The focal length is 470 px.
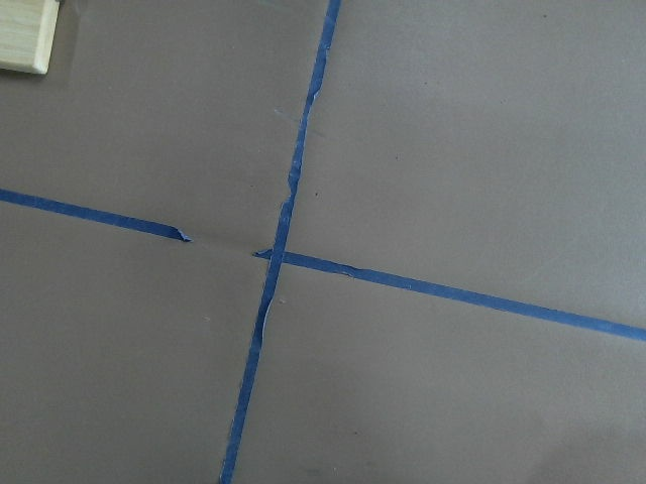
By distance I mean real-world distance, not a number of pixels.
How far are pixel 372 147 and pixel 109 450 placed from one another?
0.338 m

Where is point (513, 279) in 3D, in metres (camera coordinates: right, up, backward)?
(0.158, -0.033, -0.389)

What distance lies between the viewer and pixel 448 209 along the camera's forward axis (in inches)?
15.34

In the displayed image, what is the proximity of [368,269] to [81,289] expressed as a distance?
24.2cm

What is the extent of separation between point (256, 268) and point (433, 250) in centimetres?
14.9

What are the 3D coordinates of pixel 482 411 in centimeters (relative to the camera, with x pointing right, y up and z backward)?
(13.3, -14.3, -39.0)

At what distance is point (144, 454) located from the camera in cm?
39.2

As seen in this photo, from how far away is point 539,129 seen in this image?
0.389 m

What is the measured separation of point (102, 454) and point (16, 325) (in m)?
0.131

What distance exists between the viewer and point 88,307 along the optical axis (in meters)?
0.392

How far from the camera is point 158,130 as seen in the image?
39.2 cm

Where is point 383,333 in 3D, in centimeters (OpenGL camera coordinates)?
(4.9, -7.8, -39.0)

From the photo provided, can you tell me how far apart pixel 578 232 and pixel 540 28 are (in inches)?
6.82

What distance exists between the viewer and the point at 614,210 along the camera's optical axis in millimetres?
388

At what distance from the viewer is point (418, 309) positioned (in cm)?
39.0

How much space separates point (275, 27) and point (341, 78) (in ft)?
0.230

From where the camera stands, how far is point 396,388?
0.390m

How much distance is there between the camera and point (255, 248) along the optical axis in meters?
0.391
